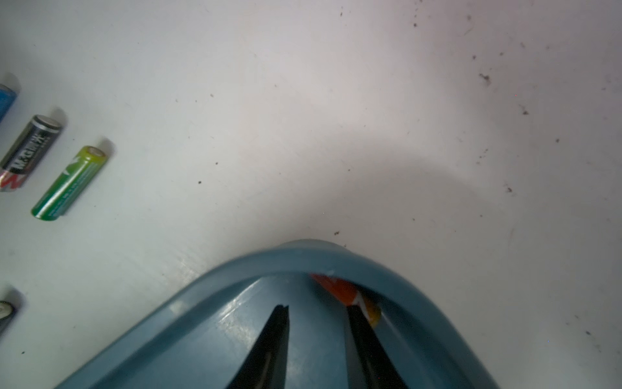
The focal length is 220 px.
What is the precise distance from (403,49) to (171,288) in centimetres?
17.4

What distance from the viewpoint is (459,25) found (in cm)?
11.8

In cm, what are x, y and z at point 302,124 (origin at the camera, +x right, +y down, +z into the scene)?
(-0.4, -3.5, 11.8)

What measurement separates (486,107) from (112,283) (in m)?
0.222

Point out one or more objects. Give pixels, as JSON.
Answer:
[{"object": "orange battery", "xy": [346, 292]}, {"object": "box wall", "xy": [303, 259]}]

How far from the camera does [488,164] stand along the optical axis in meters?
0.119

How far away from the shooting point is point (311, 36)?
11.7cm

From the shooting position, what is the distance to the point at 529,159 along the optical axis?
119 mm

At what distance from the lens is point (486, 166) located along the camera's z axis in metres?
0.119

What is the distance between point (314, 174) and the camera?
0.118m

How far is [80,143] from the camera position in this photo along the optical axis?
0.385 feet

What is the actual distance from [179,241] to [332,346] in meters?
0.099

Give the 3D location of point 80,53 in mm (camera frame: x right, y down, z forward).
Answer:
(-124, -70, 117)

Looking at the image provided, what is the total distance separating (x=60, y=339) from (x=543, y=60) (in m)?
0.300

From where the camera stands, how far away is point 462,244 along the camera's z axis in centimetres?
12.0
